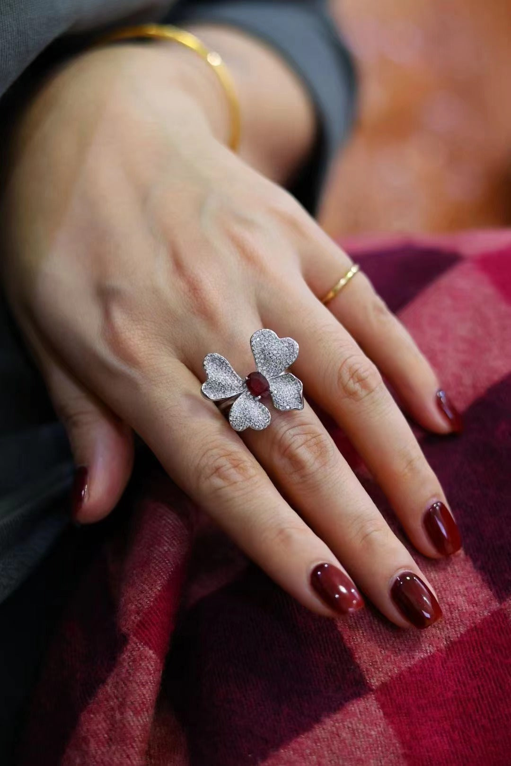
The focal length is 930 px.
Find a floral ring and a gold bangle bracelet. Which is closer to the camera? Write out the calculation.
Floral ring: at (255, 382), depth ~ 22.0 cm
Gold bangle bracelet: at (198, 50), depth ~ 31.1 cm
Depths: 22.0 < 31.1
Answer: floral ring
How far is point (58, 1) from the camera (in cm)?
25.8
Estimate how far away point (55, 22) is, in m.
0.258
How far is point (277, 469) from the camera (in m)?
0.224
